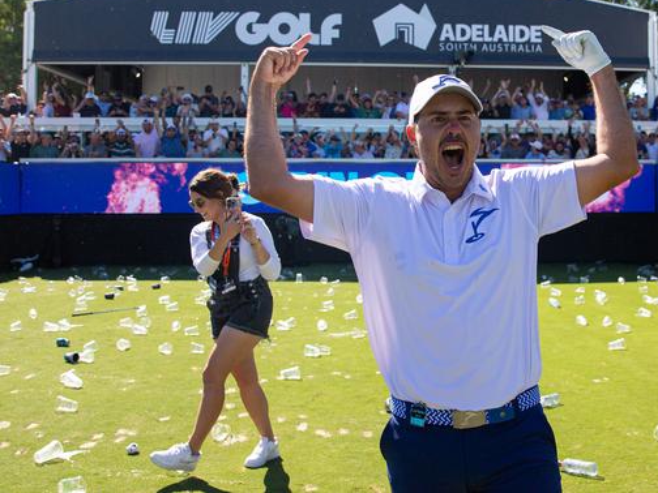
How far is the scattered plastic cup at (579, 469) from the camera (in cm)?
556.6
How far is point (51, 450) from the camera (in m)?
5.863
